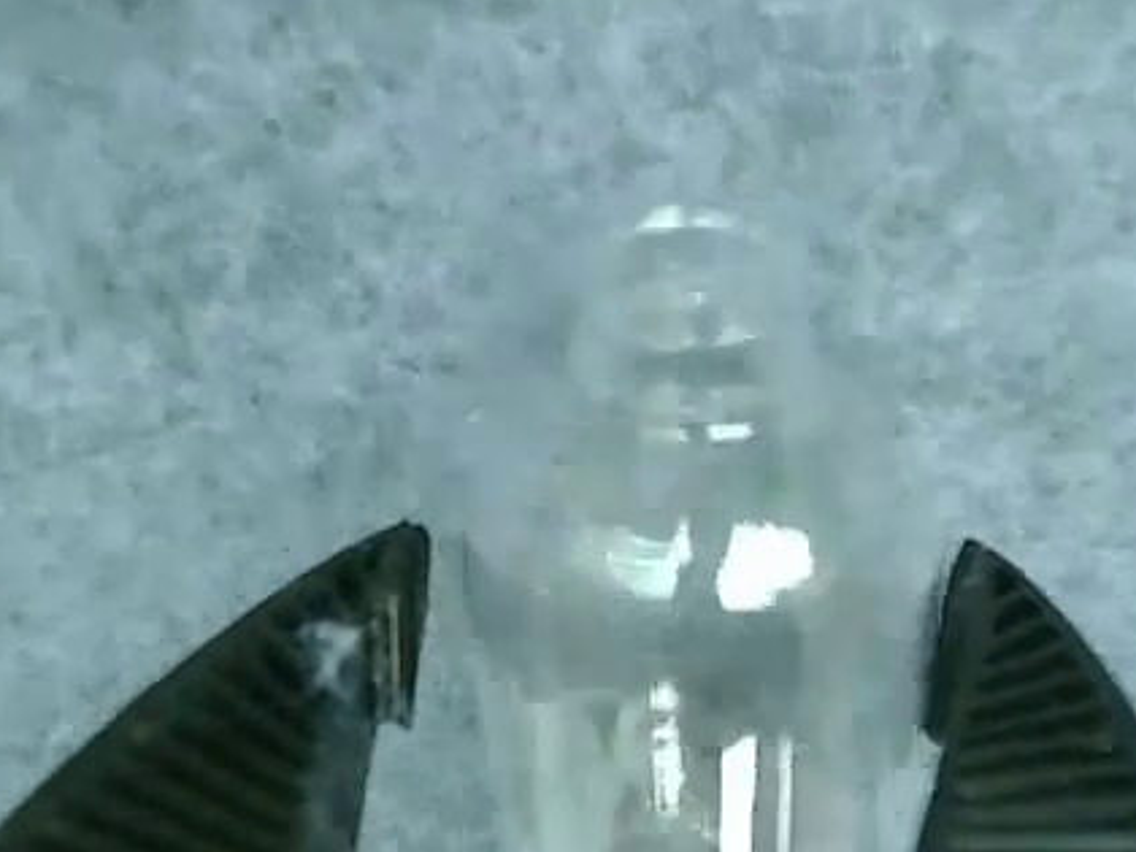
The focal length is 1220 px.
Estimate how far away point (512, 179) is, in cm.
11.4
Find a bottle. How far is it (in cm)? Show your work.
Pixel: (688, 593)
Edge pixels: (458, 595), (918, 595)
Apparent span = 918 - 458 = 460 px
Actual span: about 4.9 cm
Depth = focal length * actual span / apparent span = 1220 * 4.9 / 460 = 13.0 cm
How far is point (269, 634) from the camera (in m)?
0.10
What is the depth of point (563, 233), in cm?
11.6
